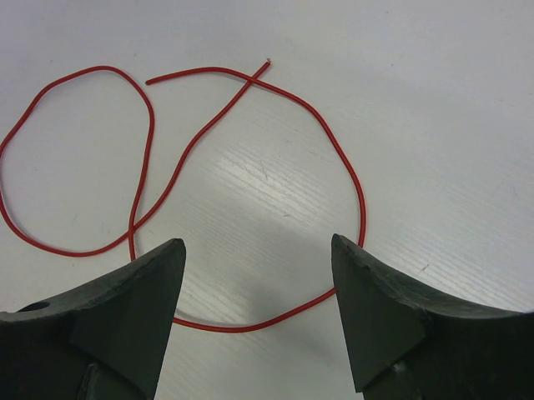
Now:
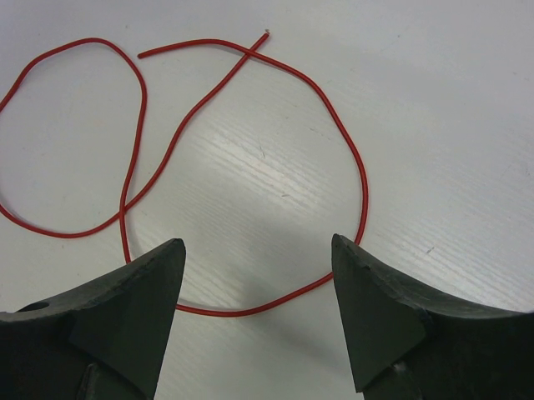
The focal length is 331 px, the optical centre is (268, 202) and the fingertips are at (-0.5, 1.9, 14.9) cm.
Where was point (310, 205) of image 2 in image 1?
[311, 225]
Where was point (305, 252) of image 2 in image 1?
[308, 270]
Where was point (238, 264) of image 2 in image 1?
[242, 281]
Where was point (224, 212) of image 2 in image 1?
[229, 231]
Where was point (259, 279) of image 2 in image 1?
[263, 295]
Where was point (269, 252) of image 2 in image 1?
[272, 270]
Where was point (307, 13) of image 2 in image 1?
[306, 43]
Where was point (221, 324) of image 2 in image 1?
[226, 339]
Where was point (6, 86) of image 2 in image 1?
[20, 110]
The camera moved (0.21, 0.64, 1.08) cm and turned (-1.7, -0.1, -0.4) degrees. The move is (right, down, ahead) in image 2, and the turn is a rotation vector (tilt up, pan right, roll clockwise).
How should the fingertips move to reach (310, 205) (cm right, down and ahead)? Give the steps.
Match in image 1: (311, 225)
Lens distortion: small
With the camera's turn undone = (311, 225) rotated by (1.7, 0.1, 0.4) degrees = (311, 215)
Shift in y = 215 - 205 = 10 px
Pixels from centre = 215 - 202 = 13 px
Depth = (focal length · move down - pixels from centre · move ahead) / shift = (331 · 0.64 - 13 · 1.08) / 10 = (211.84 - 14.04) / 10 = 197.8 / 10 = 19.8 cm
Right of the camera = (x - centre x) · depth / focal length = (310 - 268) · 19.8 / 331 = 2.5 cm
Down from the camera = (y - centre y) · depth / focal length = (205 - 202) · 19.8 / 331 = 0.2 cm
From the fingertips = (right, down, depth) - fingertips = (2.5, 0.2, 19.8) - (-0.5, 1.9, 14.9) = (3.0, -1.7, 4.9) cm
Is that point where the fingertips would close? no
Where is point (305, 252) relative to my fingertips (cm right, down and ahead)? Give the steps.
Match in image 1: (308, 270)
Lens distortion: small
With the camera's turn undone = (308, 270) rotated by (1.7, 0.1, 0.4) degrees = (308, 260)
Shift in y = 260 - 252 = 8 px, too small to triangulate
Estimated depth ≈ 19.7 cm
Right of the camera = (x - centre x) · depth / focal length = (305 - 268) · 19.7 / 331 = 2.2 cm
Down from the camera = (y - centre y) · depth / focal length = (252 - 202) · 19.7 / 331 = 3.0 cm
From the fingertips = (right, down, depth) - fingertips = (2.2, 3.0, 19.7) - (-0.5, 1.9, 14.9) = (2.7, 1.1, 4.8) cm
Is that point where the fingertips would close? no
